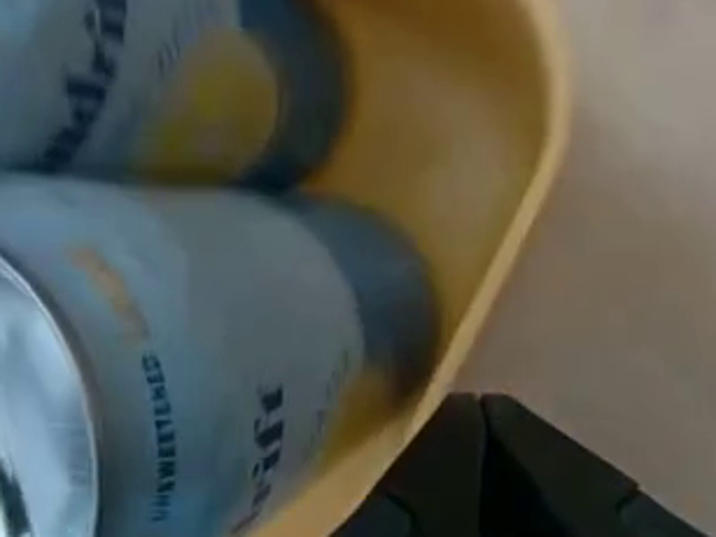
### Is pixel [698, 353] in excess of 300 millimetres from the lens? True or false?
false

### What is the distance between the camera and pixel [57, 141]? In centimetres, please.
11.9 centimetres

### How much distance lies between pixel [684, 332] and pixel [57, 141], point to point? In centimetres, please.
13.9 centimetres

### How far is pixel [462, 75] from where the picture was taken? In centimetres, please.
18.5 centimetres

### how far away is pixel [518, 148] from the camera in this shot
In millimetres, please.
182 millimetres

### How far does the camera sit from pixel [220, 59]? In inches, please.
5.6 inches

